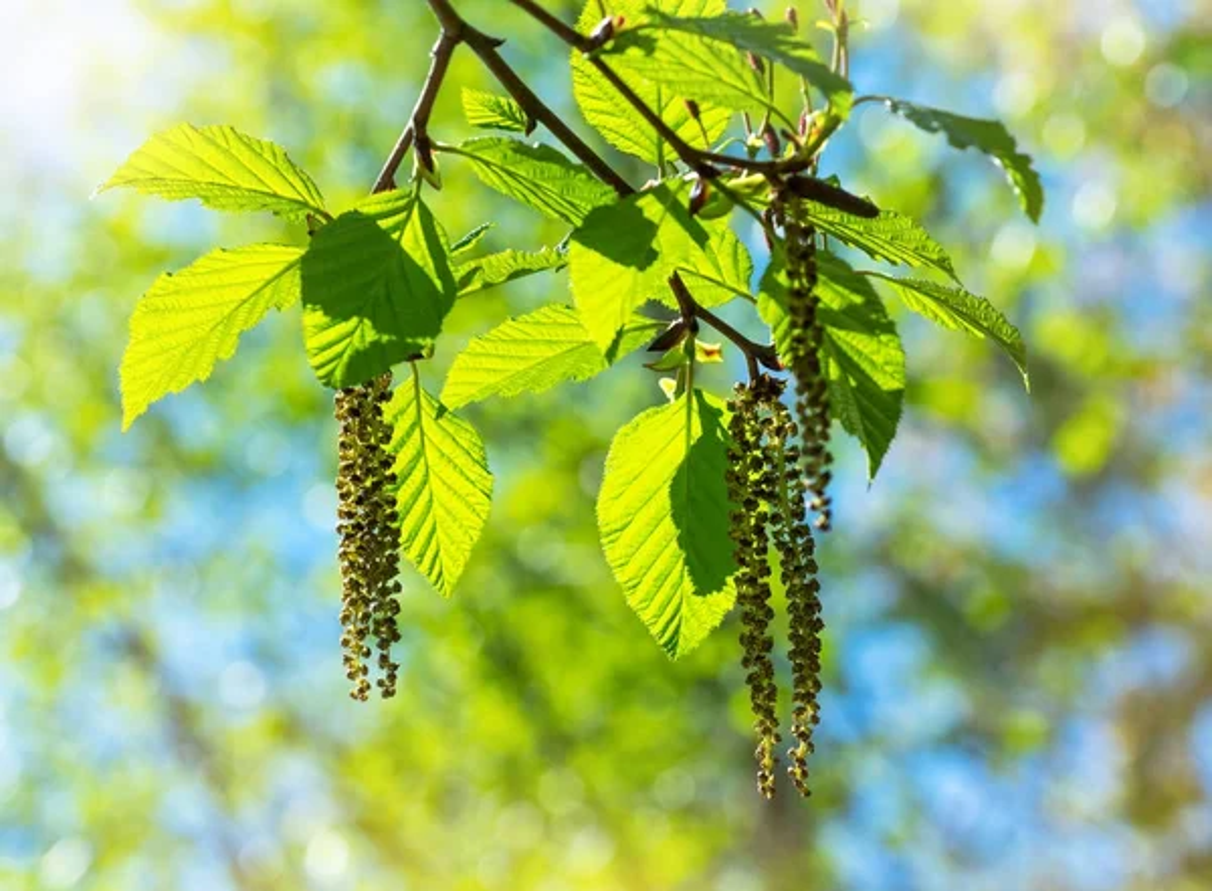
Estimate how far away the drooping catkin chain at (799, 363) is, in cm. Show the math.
Edge pixels: (791, 197), (826, 530)
Real size: about 8.4 cm
Apparent size = sqrt((826 - 791)^2 + (530 - 197)^2) = 335 px
Focal length: about 3460 px
Depth = focal length * real size / apparent size = 3460 * 8.4 / 335 = 86.8 cm
